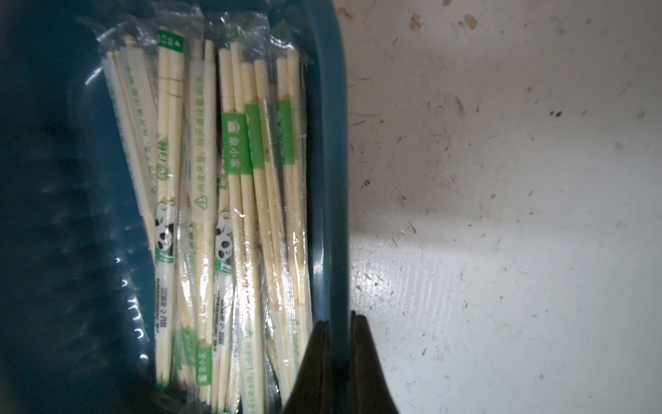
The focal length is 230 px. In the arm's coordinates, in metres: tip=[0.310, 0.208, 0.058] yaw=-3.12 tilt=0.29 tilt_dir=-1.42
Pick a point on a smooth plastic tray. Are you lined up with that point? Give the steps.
Smooth plastic tray: pixel (77, 302)
Spot straight below the gripper: (336, 335)
Error right in the picture ≈ -0.153 m
Error up in the picture ≈ -0.011 m, after correcting for the viewing angle (in raw pixels, the point is above the landing spot)
Picture right, in the arm's axes = (cos(yaw), sin(yaw)) = (cos(-3.12), sin(-3.12)) = (-1.000, -0.022)
Picture up, in the arm's axes = (-sin(yaw), cos(yaw)) = (0.022, -1.000)
Move = error right × picture right + error up × picture up = -0.153 × (-1.000, -0.022) + (-0.011) × (0.022, -1.000) = (0.153, 0.014) m
New position = tip + move = (0.310, 0.208) + (0.153, 0.014) = (0.463, 0.222) m
Length of the move = √(0.153² + 0.014²) = 0.154 m
Lined up (within 0.02 m)? 0.154 ≥ 0.02, so no
